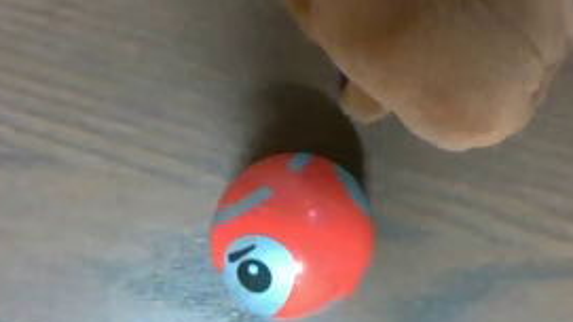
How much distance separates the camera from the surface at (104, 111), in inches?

11.4 inches

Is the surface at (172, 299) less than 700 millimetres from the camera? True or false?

true

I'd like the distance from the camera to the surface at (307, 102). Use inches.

11.3 inches

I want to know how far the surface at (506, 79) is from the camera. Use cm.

21.7 centimetres

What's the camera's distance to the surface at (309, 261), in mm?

228 millimetres

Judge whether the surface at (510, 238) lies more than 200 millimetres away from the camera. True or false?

true

